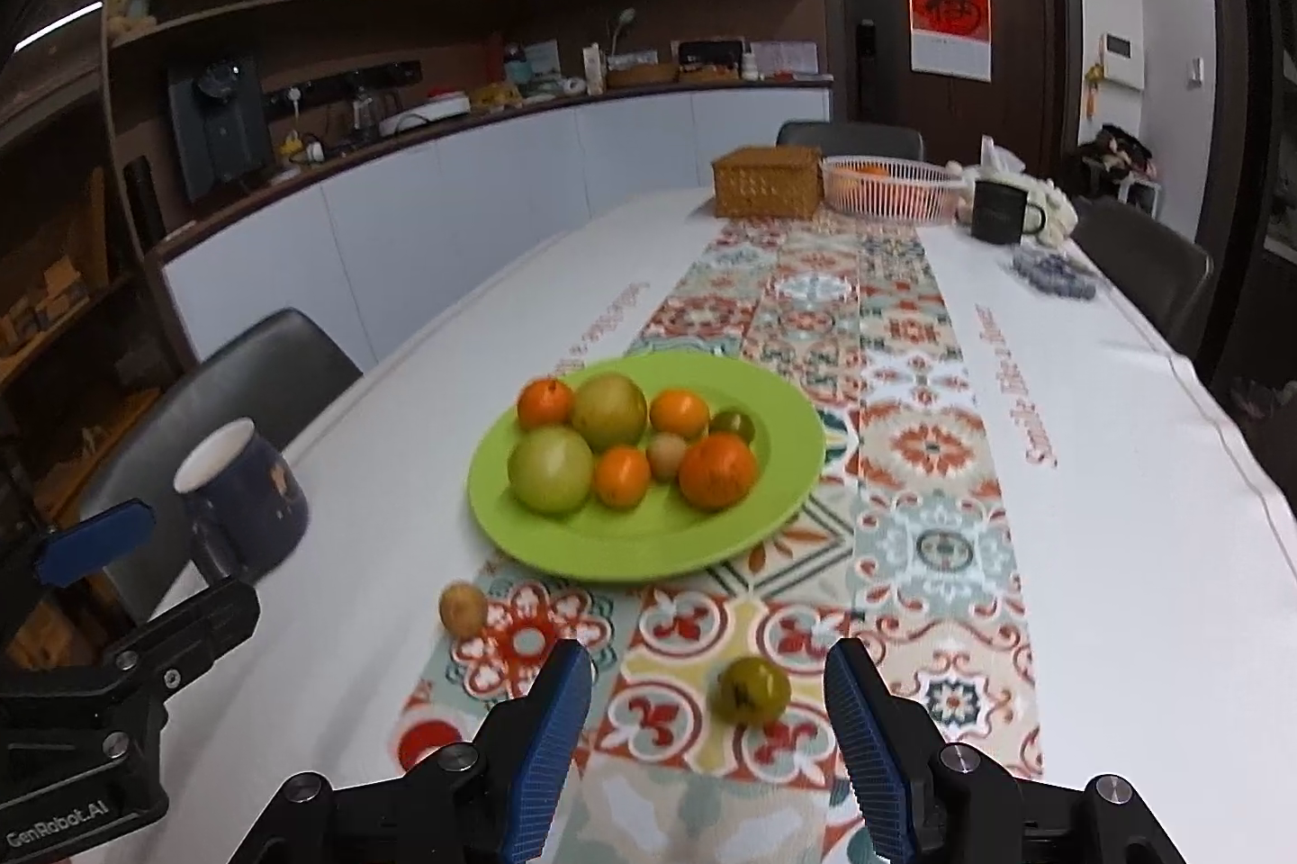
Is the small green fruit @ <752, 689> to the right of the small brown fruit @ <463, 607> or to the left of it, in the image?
right
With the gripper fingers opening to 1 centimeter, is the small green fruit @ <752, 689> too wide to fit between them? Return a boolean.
True
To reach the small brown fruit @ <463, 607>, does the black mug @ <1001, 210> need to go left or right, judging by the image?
left
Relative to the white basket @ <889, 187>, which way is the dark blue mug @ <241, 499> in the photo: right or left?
left
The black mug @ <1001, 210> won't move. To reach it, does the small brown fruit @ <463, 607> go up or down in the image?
up
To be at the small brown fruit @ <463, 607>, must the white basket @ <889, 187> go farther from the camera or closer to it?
closer
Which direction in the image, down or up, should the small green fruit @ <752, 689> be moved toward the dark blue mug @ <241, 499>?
up
